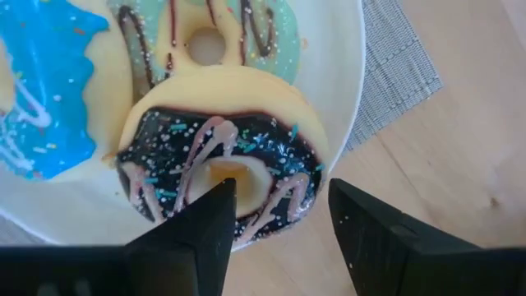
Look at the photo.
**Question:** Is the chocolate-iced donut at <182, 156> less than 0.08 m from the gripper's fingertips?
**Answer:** Yes

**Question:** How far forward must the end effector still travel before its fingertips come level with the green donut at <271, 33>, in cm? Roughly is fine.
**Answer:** 2 cm

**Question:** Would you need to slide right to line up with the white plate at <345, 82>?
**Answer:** Yes

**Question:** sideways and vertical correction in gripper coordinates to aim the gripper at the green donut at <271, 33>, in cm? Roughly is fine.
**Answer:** 1 cm left, 6 cm up

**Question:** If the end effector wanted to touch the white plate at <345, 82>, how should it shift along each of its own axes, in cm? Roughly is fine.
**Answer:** 3 cm right, 4 cm up, 4 cm forward

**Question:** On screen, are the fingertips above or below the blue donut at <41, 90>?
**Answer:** Below

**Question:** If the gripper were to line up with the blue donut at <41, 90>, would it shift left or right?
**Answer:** Left

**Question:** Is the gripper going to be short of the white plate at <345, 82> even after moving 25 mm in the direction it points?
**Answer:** Yes

